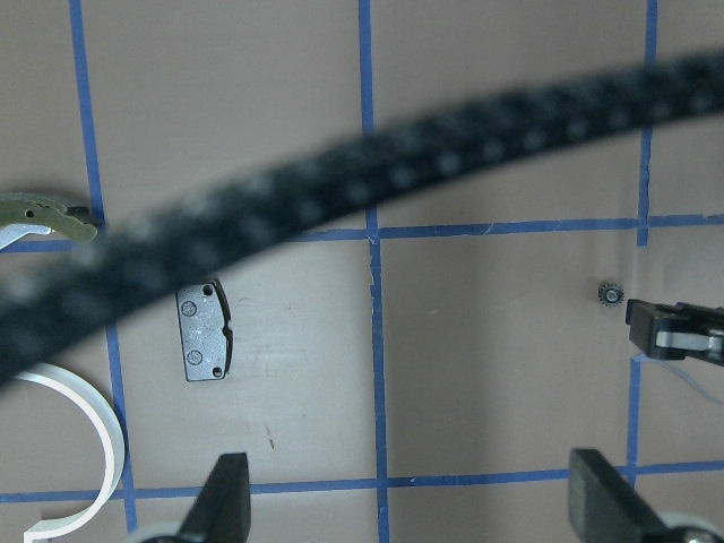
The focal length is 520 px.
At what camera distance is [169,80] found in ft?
1.46

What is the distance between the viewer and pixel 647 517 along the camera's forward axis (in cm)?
11.1

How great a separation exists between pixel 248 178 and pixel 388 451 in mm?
285

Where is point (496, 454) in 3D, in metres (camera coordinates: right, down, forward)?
(0.125, 0.173, 0.502)

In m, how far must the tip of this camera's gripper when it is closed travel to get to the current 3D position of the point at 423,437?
0.35

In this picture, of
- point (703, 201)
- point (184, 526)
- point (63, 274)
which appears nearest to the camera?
point (184, 526)

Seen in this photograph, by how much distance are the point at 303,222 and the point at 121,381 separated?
1.186 feet

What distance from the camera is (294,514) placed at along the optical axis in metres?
0.51

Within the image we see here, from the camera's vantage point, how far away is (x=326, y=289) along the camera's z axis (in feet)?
1.55

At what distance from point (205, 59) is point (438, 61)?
0.20m

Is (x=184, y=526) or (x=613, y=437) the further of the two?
(x=613, y=437)

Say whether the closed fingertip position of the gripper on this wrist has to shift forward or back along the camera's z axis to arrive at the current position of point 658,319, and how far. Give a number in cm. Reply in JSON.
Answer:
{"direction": "forward", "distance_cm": 18.7}

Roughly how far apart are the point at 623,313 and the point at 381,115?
0.934ft

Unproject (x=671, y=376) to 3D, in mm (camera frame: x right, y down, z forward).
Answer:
(289, 97, 494)

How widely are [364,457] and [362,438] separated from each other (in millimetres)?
20

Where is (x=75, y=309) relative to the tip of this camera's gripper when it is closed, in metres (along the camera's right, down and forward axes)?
(-0.106, -0.046, 0.009)

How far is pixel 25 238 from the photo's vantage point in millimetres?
461

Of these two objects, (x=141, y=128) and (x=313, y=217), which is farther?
(x=141, y=128)

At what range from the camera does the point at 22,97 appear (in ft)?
1.45

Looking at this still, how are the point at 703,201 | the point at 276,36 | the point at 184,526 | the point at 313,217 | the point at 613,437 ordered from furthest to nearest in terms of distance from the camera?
the point at 613,437, the point at 703,201, the point at 276,36, the point at 313,217, the point at 184,526

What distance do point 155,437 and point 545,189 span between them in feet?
1.39

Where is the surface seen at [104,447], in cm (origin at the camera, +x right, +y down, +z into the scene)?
(-23.1, 15.4, 46.5)

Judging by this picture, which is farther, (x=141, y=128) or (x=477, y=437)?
(x=477, y=437)

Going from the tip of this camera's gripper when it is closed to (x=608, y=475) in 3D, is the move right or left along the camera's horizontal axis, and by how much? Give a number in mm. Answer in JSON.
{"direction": "right", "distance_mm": 46}

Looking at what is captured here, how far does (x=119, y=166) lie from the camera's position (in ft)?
1.49

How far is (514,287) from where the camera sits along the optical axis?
1.566 feet

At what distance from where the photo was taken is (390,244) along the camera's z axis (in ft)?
1.54
